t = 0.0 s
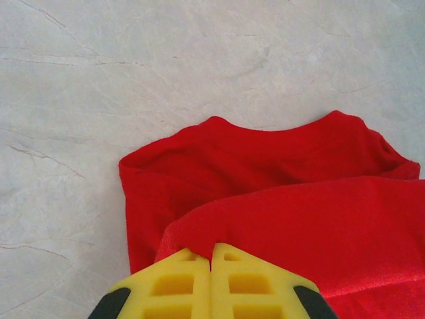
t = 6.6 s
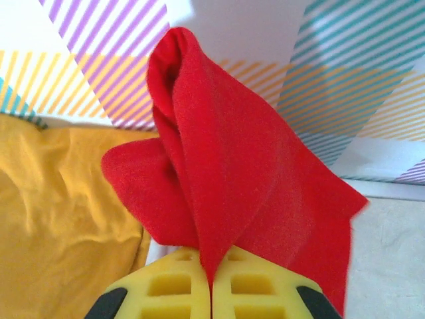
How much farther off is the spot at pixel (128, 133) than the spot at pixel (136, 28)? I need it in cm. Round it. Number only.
11

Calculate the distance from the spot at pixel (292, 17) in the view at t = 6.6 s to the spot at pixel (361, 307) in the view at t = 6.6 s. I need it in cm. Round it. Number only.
28

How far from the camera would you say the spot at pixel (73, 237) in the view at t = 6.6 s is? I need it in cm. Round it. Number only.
25

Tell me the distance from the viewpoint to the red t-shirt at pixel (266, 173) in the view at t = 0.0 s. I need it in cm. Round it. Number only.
23

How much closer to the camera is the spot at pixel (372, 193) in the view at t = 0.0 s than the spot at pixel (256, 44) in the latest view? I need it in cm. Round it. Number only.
4

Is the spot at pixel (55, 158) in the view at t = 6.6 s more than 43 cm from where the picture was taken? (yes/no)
no

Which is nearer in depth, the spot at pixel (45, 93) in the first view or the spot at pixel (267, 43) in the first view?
spot at pixel (45, 93) in the first view

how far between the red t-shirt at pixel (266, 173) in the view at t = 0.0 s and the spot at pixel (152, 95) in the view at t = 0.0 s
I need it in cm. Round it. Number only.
11

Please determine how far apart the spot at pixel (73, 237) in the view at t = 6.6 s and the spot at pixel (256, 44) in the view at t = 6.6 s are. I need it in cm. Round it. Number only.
24

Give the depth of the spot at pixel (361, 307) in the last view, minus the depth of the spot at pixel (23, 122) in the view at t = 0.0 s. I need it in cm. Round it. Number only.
9

